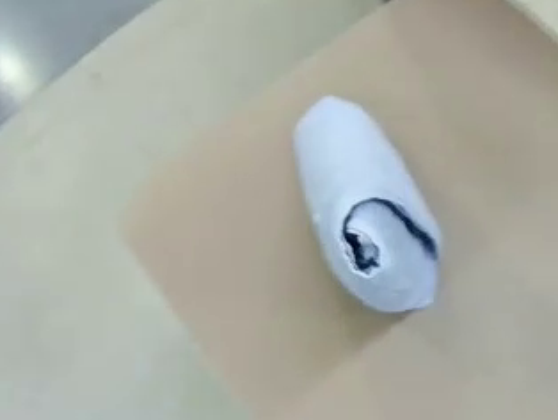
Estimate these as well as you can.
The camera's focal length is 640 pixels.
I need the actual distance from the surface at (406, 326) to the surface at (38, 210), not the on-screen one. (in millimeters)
1374 millimeters
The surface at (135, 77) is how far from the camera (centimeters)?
172.5 centimeters
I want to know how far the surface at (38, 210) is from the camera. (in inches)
64.7 inches
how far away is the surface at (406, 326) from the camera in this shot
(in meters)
0.492 meters
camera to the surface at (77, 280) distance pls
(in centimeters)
154.4 centimeters
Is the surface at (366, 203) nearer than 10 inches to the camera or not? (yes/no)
No
